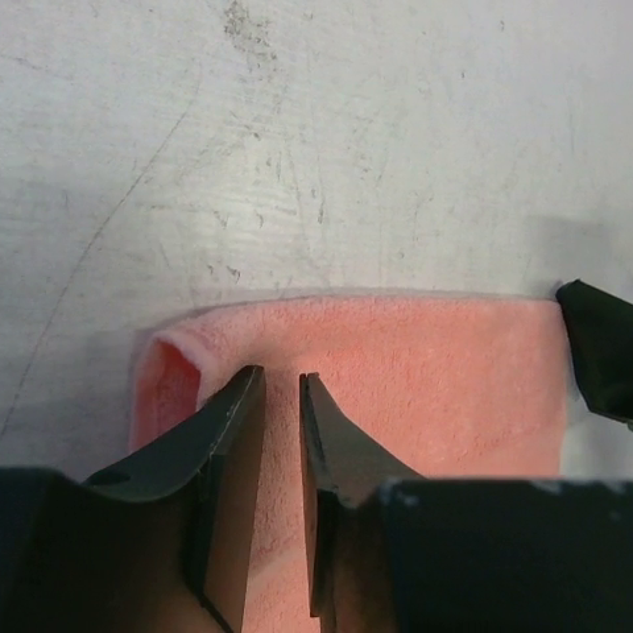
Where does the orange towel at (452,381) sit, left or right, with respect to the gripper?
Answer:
right
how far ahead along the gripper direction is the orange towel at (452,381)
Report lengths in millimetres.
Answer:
43 mm
